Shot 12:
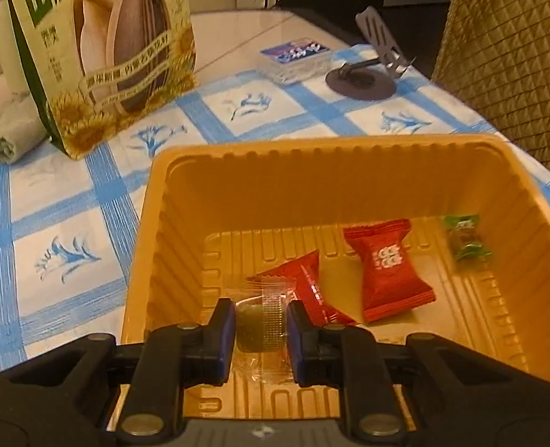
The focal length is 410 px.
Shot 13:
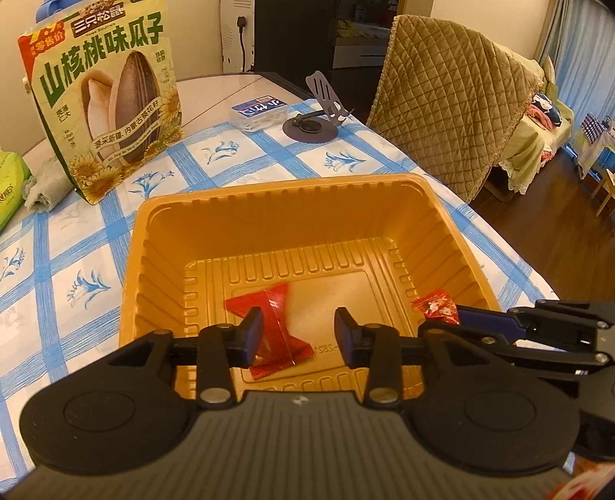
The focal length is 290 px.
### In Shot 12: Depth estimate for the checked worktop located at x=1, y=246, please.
Roughly 0.301m

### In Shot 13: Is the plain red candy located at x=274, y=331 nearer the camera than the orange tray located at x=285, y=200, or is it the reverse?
The plain red candy

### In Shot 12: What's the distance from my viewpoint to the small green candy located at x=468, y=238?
Roughly 0.284m

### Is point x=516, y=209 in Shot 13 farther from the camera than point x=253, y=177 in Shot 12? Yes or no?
Yes

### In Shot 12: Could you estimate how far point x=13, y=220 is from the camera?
Roughly 0.322m

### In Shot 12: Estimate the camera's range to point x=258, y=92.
Roughly 0.452m

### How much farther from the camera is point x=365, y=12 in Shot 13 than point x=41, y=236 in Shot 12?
2.546m

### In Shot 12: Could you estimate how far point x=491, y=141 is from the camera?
Roughly 0.284m

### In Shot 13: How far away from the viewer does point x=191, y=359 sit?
Roughly 0.088m

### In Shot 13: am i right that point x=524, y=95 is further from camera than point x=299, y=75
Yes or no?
No

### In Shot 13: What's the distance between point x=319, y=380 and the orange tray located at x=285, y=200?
Roughly 0.152m

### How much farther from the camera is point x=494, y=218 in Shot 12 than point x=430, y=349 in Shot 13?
0.200m

